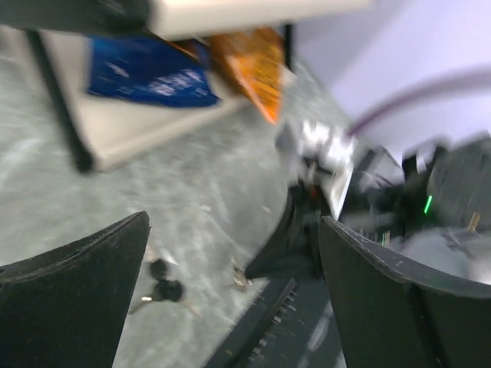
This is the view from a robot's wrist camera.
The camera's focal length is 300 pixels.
[request] Tell me if the tool tip is pointed at the orange snack bag at 249,57 with no more than 2 inches of miss.
[reply] no
[request] Along the line the hand is pointing, how far ahead of the fingertips does the blue chip bag at 139,68 lie?
[reply] around 10.5 inches
[request] Distance the end effector must still advance to draw level with the orange snack bag at 249,57?
[reply] around 15.7 inches
[request] I need to line up with the blue chip bag at 139,68. How far sideways?
[reply] left by 5.1 inches
